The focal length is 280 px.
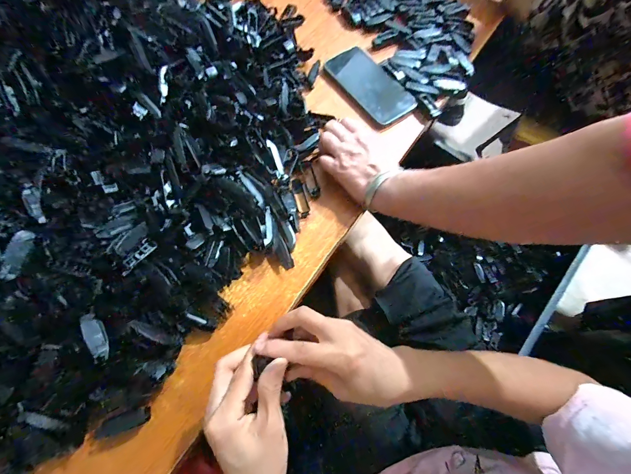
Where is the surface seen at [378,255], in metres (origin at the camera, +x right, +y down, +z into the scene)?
(0.117, 0.034, 0.529)

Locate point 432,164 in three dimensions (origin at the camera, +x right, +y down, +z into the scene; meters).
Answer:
(0.331, -0.204, 0.802)

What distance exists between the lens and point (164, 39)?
0.382m

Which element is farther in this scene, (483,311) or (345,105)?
(483,311)

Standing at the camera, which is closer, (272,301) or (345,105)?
(272,301)

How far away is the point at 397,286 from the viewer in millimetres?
483

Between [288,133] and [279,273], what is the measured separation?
20.3cm

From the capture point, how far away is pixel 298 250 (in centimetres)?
38.1

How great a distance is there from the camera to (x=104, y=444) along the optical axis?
30.3 cm

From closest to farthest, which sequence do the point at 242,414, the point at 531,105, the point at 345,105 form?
the point at 242,414 → the point at 345,105 → the point at 531,105

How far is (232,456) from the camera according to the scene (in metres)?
0.208

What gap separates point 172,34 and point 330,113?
243 millimetres

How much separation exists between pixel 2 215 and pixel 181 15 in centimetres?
33.8

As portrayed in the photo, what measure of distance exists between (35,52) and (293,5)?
0.427 meters

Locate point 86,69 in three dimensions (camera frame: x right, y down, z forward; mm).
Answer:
(-306, -224, 380)

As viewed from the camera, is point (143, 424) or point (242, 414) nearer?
point (242, 414)

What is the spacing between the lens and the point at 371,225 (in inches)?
22.51

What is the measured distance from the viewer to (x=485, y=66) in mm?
719

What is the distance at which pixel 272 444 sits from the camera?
0.221 m

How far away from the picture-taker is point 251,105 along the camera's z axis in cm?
39.3

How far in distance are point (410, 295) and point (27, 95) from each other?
0.616 m

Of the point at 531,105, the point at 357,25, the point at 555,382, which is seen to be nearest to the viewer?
the point at 555,382

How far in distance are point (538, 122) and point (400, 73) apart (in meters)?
0.408
